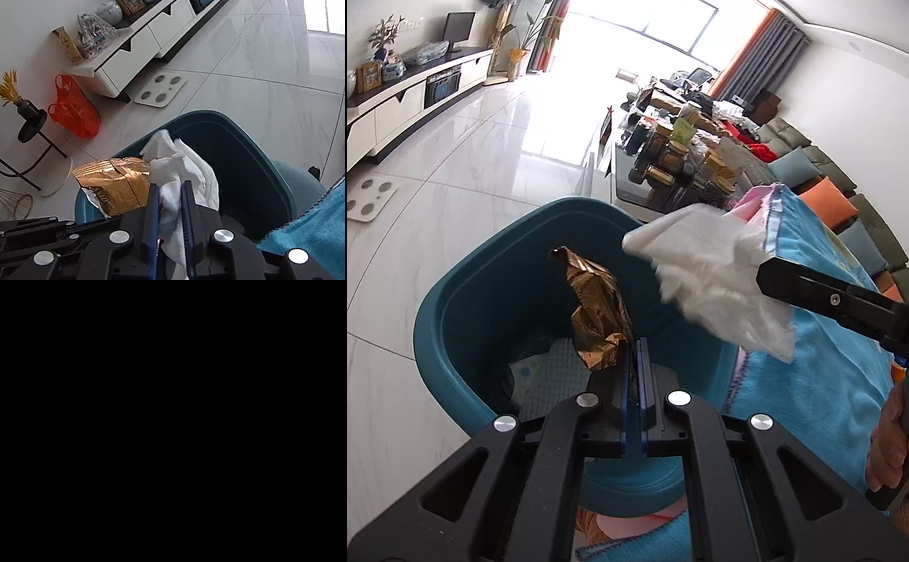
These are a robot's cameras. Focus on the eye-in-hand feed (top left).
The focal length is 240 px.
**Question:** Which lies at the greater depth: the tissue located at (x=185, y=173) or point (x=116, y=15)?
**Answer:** Point (x=116, y=15) is more distant.

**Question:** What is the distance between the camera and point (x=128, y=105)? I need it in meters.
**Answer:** It's about 1.540 meters away.

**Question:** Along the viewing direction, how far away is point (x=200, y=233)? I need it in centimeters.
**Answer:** Somewhere near 8.5 centimeters.

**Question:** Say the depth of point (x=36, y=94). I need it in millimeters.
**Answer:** The camera is 1387 millimeters from point (x=36, y=94).

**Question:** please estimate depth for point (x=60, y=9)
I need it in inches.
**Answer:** The camera is 52.2 inches from point (x=60, y=9).

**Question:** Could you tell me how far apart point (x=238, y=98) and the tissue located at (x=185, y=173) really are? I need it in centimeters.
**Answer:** Looks like 111.2 centimeters.

